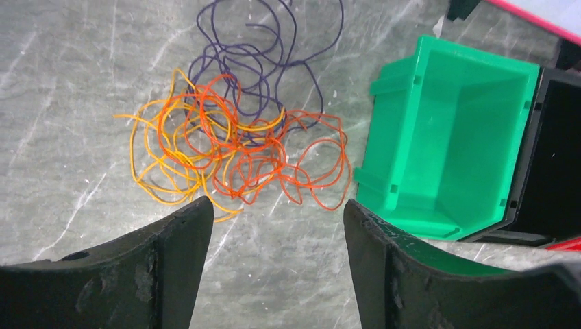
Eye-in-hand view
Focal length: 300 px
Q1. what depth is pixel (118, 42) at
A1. approximately 261 millimetres

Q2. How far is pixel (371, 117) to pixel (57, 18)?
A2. approximately 302 millimetres

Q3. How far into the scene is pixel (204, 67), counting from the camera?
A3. approximately 277 millimetres

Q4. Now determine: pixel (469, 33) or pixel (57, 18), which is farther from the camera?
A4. pixel (469, 33)

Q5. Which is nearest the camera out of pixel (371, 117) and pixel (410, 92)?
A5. pixel (410, 92)

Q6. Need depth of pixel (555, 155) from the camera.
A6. approximately 322 millimetres

